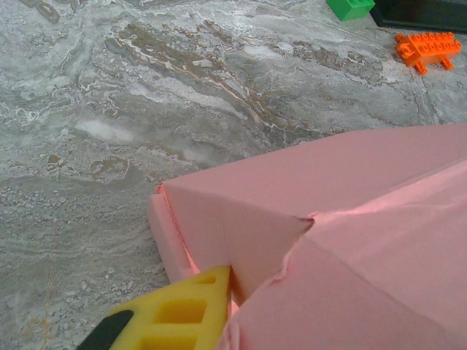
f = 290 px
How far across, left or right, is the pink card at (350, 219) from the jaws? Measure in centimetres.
That's 2.3 centimetres right.
